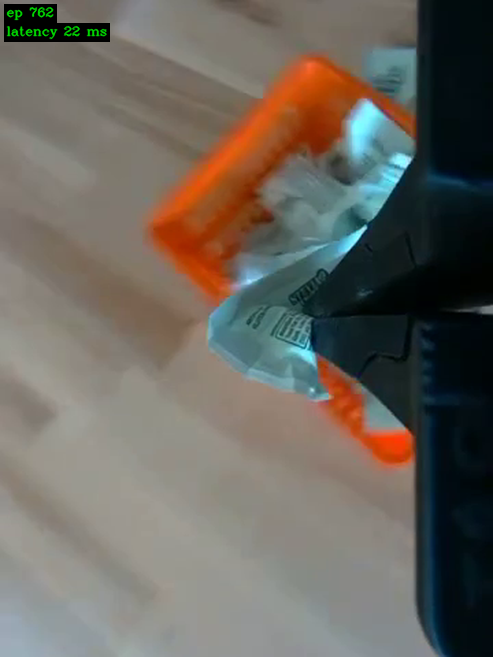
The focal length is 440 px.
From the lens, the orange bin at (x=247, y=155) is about 0.22 m away.
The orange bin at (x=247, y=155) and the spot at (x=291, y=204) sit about 0.03 m from each other.
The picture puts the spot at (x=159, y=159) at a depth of 0.29 m.
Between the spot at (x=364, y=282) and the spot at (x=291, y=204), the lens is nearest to the spot at (x=364, y=282).
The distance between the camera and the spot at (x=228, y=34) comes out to 0.29 m.
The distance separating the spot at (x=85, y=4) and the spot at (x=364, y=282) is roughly 0.36 m.
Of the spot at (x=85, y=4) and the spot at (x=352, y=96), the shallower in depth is the spot at (x=352, y=96).
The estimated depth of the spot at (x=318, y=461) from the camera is 0.22 m.
